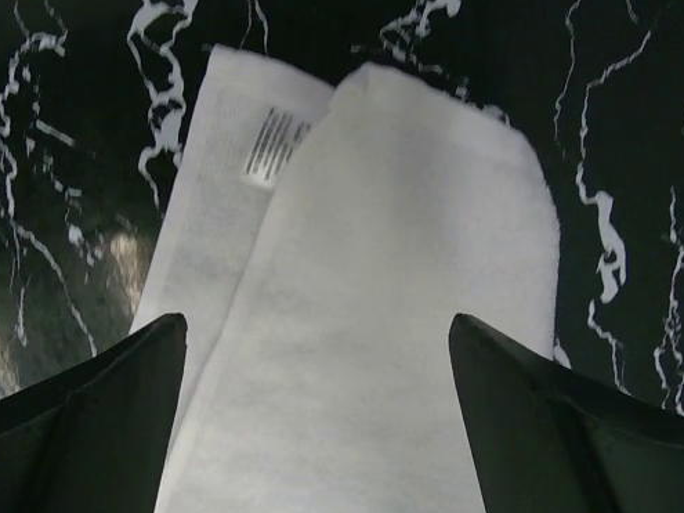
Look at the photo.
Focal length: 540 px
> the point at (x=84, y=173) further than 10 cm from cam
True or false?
True
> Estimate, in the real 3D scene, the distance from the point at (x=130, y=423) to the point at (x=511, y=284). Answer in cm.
19.0 cm
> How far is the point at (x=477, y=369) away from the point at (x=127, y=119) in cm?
17.8 cm
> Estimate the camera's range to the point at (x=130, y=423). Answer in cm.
10.5 cm
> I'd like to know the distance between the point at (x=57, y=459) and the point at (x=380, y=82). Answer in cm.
19.0 cm
